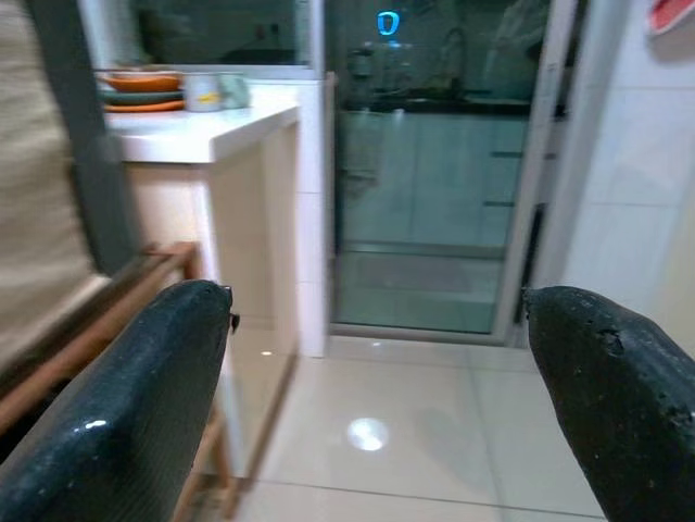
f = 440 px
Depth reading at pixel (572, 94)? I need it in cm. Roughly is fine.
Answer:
106 cm
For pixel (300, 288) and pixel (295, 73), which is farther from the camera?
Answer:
pixel (300, 288)
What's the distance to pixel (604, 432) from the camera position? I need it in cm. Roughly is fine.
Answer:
7 cm
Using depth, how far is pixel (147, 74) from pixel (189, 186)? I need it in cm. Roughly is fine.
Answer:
38 cm
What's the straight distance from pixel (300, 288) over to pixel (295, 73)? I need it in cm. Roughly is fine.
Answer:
54 cm
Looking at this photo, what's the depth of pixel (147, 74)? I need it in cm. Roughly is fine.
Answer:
86 cm
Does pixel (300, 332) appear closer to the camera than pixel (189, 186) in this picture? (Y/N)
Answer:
N
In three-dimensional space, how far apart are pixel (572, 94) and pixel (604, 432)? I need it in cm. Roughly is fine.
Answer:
118 cm
